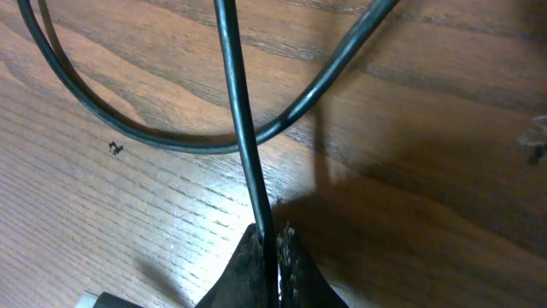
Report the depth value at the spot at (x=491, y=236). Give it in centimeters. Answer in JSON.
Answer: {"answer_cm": 7.9}
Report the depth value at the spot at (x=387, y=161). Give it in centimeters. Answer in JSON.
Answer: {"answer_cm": 8.6}
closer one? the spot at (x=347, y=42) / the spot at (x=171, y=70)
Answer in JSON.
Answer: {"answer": "spot at (x=347, y=42)"}
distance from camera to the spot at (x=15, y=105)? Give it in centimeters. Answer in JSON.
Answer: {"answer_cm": 13.9}
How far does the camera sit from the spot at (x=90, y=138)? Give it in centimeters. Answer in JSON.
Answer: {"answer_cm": 12.5}
